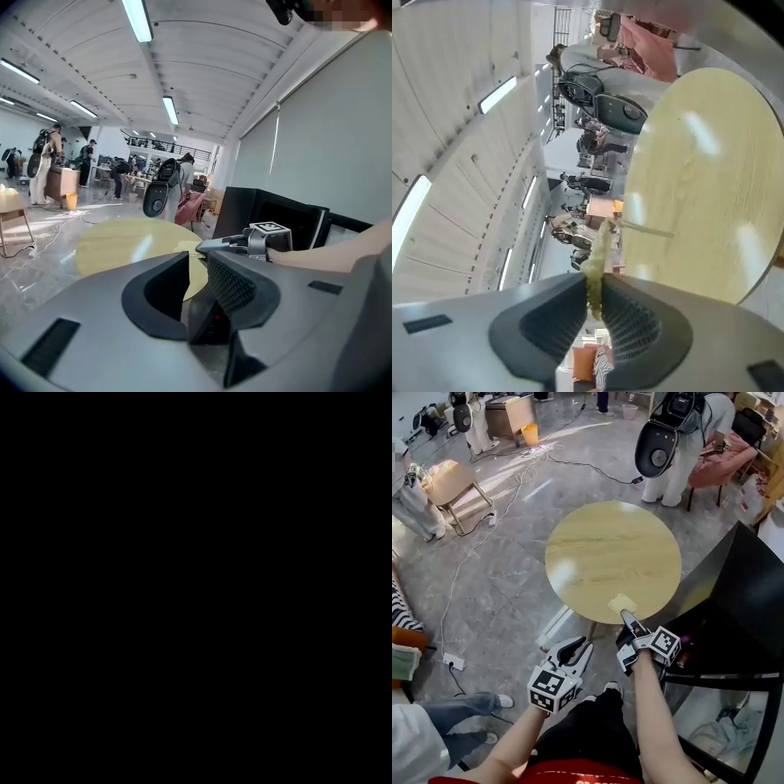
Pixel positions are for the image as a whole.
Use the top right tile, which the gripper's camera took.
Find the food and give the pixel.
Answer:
(596, 273)

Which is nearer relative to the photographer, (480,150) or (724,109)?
(724,109)

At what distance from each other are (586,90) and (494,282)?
449.1 centimetres

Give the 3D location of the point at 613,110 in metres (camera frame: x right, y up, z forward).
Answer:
(0.186, 0.666, 1.106)

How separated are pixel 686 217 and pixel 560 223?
2.980m

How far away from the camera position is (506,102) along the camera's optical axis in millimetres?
2830

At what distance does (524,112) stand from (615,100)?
11.949ft

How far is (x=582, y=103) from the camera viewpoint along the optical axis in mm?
1201

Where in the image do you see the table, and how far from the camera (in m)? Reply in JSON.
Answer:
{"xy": [712, 188], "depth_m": 0.193}

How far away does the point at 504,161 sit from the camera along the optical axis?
3.351 meters

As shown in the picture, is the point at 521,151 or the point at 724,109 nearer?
the point at 724,109

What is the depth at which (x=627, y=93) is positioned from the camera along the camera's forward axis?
1053 millimetres

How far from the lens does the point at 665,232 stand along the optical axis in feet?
1.012

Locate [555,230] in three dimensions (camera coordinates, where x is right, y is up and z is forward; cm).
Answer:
(-66.4, -67.9, 304.5)

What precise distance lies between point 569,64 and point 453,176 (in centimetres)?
218.7

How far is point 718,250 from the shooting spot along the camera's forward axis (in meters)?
0.165

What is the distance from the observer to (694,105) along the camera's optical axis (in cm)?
24.5

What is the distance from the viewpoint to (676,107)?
310 mm

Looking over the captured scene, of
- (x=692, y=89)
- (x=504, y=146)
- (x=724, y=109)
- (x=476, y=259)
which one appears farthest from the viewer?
(x=504, y=146)
